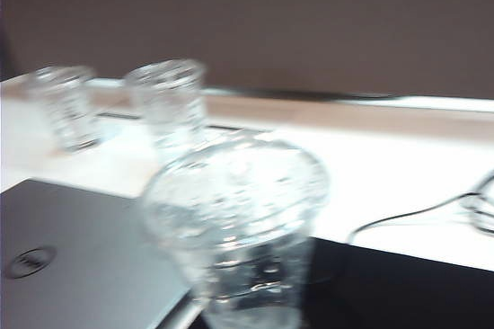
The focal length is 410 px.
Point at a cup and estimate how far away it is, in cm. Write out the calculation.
Location: (58, 87)
Edges: (59, 67), (70, 151)
Span in the image = sqrt((70 - 59)**2 + (151 - 67)**2) = 85 px
Actual span ~ 12.4 cm
Distance from the camera = focal length * actual span / span in the image = 410 * 12.4 / 85 = 59.8 cm
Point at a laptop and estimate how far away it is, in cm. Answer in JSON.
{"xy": [91, 287], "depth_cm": 33.7}
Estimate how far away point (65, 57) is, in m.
0.89
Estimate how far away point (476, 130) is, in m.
0.55
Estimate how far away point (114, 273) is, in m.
0.35
